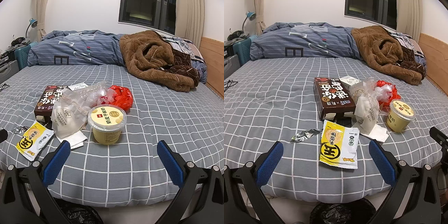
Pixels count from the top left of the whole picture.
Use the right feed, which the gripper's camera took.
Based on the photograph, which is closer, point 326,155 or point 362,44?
point 326,155

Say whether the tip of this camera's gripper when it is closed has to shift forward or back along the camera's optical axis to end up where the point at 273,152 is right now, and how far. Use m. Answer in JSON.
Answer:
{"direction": "back", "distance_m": 0.047}

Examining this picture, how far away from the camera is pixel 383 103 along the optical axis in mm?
322

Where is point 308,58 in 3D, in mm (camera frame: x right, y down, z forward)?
(-202, -411, 719)

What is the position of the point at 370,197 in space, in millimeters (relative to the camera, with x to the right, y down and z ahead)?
(88, 200, 182)

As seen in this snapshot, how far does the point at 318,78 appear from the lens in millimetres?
339

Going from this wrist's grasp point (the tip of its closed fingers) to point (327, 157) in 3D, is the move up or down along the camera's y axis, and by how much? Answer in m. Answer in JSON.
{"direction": "down", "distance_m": 0.049}

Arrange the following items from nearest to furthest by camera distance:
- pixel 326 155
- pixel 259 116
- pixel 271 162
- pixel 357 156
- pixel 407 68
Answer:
pixel 271 162, pixel 326 155, pixel 357 156, pixel 259 116, pixel 407 68

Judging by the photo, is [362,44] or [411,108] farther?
[362,44]

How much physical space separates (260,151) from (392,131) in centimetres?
34.5

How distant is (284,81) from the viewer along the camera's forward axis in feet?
1.32

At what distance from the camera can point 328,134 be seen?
9.09 inches

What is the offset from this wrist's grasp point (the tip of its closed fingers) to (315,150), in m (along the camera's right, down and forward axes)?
(-0.029, 0.044, 0.079)

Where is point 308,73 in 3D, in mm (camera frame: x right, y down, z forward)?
(-136, -193, 491)

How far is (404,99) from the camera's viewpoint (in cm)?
43.2

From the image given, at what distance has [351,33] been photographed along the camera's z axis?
77.5 cm

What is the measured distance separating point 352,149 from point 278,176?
0.537ft

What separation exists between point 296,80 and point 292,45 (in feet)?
1.61

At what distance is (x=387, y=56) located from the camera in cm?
66.7

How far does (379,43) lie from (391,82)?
1.263ft

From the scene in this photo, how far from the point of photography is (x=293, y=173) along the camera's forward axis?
0.552 ft

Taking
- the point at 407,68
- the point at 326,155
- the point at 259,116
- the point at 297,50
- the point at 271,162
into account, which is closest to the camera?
the point at 271,162

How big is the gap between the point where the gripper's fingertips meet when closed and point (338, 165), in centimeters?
8.0

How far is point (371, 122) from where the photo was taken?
0.793 feet

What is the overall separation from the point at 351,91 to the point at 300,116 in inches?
6.86

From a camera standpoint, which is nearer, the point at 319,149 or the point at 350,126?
the point at 319,149

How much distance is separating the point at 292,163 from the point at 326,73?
1.472 ft
